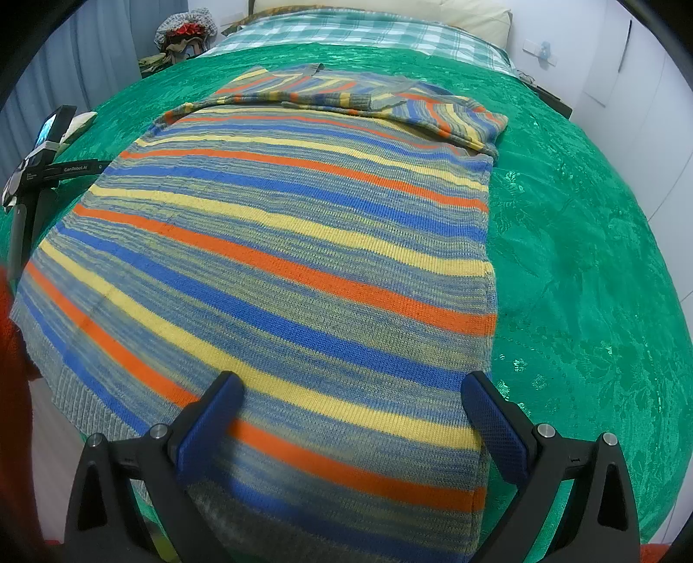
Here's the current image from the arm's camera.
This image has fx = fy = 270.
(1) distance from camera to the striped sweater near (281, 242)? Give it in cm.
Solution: Around 12.8 cm.
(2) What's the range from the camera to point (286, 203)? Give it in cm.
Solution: Around 14.2 cm.
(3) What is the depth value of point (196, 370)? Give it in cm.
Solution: Around 9.6 cm.
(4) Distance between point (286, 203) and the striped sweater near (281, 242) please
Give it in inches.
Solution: Around 1.2 in.
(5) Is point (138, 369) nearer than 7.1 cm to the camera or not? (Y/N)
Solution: N.
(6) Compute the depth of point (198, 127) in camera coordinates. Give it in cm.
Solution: Around 20.2 cm.
